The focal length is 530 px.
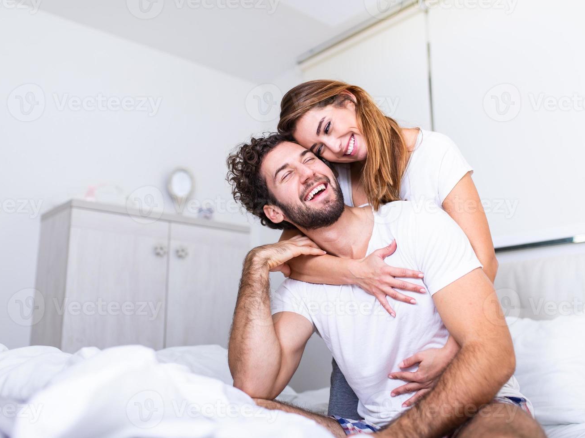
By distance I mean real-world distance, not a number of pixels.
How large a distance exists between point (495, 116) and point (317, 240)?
1433 mm

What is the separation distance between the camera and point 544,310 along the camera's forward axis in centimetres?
209

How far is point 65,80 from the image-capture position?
329 cm

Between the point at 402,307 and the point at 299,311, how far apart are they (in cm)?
31

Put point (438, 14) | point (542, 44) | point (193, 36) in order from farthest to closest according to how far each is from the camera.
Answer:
1. point (193, 36)
2. point (438, 14)
3. point (542, 44)

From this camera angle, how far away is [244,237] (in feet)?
11.6

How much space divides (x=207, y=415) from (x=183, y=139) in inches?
124

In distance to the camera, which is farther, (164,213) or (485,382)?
(164,213)

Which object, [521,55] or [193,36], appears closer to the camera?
[521,55]

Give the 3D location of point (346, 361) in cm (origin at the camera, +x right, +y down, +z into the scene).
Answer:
(15, 40, 148)

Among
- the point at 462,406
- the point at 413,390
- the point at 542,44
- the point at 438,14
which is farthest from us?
the point at 438,14

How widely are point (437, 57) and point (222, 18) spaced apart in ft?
4.39

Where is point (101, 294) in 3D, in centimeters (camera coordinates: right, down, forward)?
(-101, 40, 280)

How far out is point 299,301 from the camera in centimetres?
160

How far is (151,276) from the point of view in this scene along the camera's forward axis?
3.04 meters

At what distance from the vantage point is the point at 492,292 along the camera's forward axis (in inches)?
50.5

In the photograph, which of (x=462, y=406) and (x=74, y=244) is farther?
(x=74, y=244)

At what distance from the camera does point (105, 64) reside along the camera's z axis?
349 centimetres

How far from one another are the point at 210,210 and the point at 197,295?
0.62 m

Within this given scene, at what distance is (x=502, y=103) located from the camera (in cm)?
259

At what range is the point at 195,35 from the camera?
3.54 meters

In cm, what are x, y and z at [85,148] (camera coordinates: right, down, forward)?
(-129, -44, 331)

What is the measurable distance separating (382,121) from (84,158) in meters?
2.21
